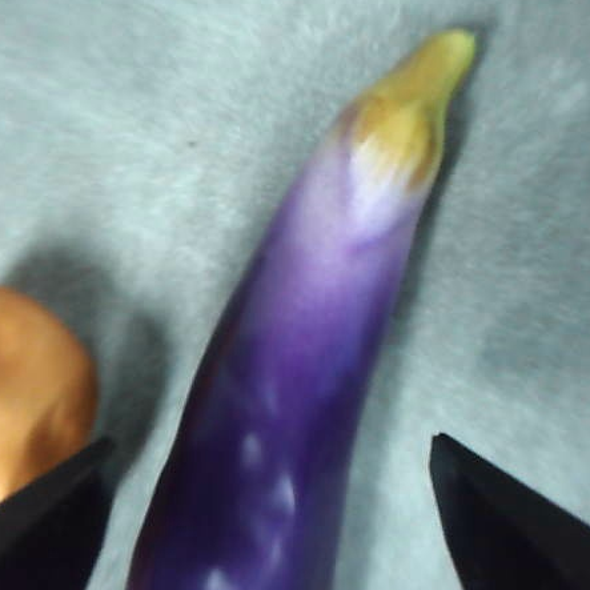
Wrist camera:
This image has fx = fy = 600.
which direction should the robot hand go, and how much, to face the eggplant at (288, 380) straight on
0.2 centimeters right, 2.2 centimeters up
